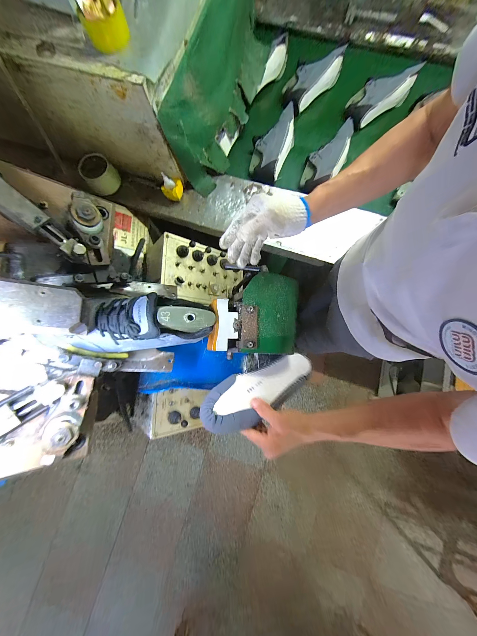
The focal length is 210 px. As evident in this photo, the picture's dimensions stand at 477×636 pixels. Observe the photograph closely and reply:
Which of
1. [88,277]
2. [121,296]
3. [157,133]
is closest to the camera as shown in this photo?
[88,277]

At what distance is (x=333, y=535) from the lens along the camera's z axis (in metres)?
1.34

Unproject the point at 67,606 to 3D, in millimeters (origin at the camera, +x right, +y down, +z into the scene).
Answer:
(-1037, 1753, 1284)

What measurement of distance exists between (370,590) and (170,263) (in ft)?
7.31

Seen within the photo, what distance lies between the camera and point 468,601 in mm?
1197

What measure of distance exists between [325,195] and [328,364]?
1.28 m

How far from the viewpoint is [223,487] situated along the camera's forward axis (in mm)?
1350

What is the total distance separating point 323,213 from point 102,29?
0.68 m

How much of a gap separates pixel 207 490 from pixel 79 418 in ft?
4.64

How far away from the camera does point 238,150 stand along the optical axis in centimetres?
87.8

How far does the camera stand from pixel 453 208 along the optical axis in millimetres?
204

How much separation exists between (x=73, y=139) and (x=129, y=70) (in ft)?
1.28

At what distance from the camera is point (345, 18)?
855 millimetres

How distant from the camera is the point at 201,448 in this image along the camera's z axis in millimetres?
1398

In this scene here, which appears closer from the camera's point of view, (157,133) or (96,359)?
(96,359)

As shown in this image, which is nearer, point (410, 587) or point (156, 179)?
point (156, 179)

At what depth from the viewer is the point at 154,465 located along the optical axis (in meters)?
1.35

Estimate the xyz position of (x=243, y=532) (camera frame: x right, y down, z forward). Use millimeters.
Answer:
(30, 1322, 1302)

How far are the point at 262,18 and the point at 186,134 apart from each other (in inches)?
29.43

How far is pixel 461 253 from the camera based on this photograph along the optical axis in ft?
0.67

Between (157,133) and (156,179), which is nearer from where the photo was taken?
(157,133)

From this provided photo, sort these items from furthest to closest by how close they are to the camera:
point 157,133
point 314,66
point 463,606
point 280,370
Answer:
point 463,606 → point 314,66 → point 157,133 → point 280,370

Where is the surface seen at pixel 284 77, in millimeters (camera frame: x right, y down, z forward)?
(197, -1041, 912)
